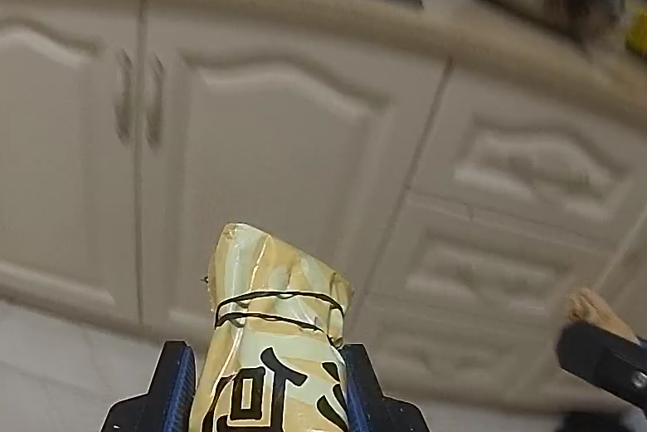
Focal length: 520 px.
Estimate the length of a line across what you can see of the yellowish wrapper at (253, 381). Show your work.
Physical span ≈ 3.0 cm
Edges: (198, 374), (343, 394)
Span in pixels = √((343 - 198)² + (394 - 374)²) = 146 px
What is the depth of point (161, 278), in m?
1.024
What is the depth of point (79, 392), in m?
0.958
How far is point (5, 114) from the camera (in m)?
0.844
